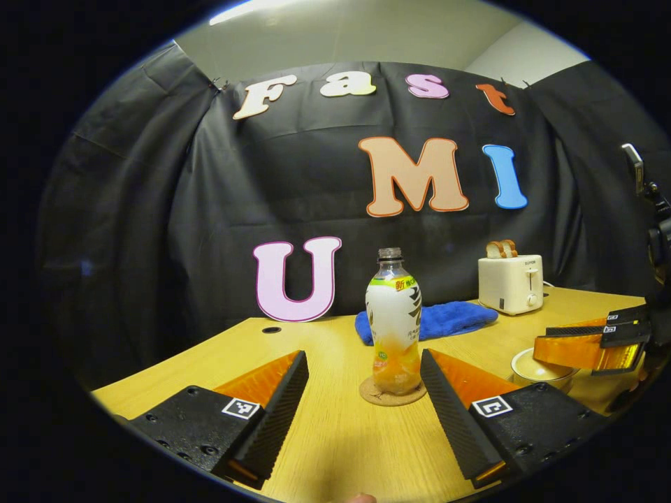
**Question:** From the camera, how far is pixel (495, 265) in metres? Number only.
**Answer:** 0.477

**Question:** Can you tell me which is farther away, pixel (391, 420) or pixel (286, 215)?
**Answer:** pixel (286, 215)

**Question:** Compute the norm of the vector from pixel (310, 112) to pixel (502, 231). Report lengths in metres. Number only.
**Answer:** 0.876

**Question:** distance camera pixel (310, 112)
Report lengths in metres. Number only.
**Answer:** 0.707

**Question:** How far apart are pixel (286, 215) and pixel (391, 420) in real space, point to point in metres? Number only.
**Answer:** 0.672

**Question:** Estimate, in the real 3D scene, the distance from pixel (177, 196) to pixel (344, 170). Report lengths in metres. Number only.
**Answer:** 0.642

